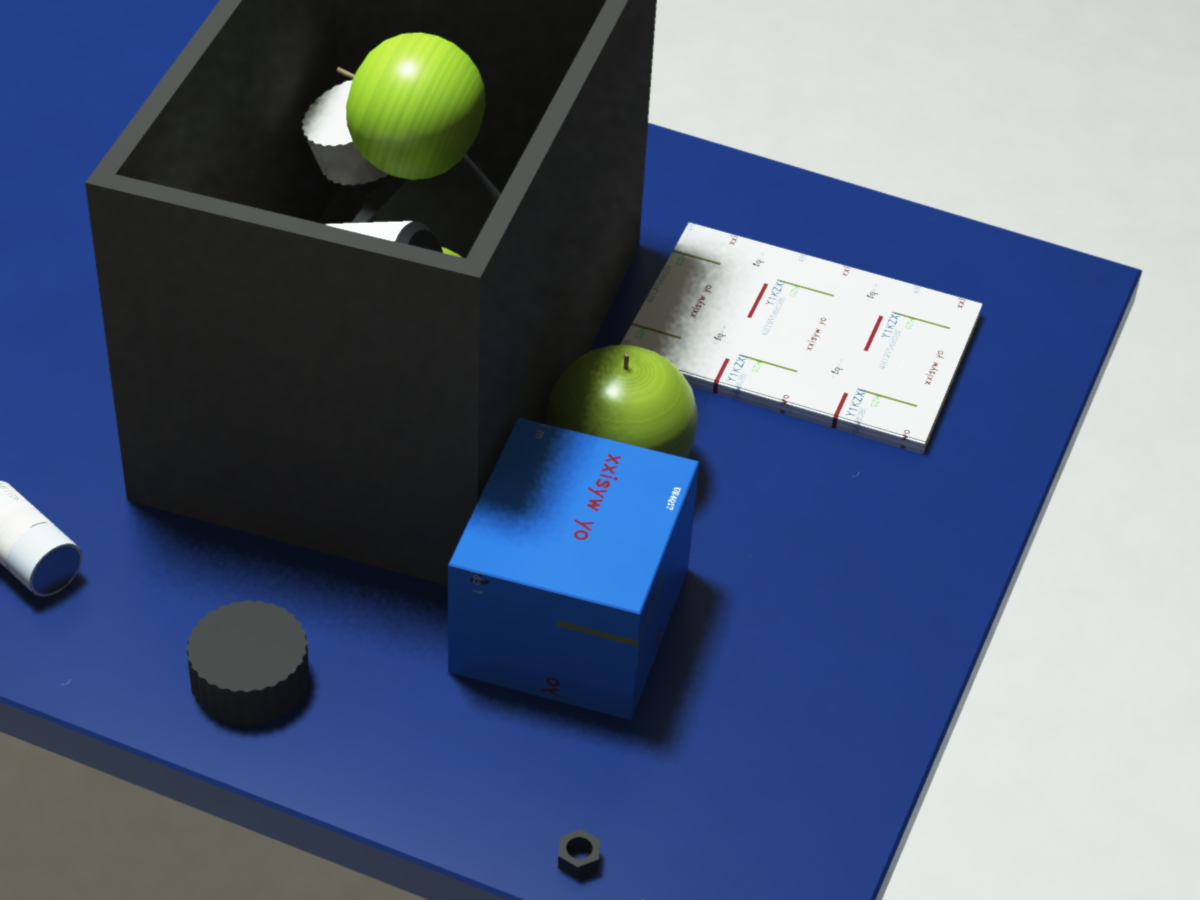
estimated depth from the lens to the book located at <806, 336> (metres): 1.45
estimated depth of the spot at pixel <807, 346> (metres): 1.44
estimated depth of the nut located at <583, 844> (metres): 1.19
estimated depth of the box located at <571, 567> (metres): 1.21
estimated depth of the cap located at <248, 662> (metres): 1.23
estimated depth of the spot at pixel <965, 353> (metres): 1.46
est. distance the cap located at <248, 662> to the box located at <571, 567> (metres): 0.17
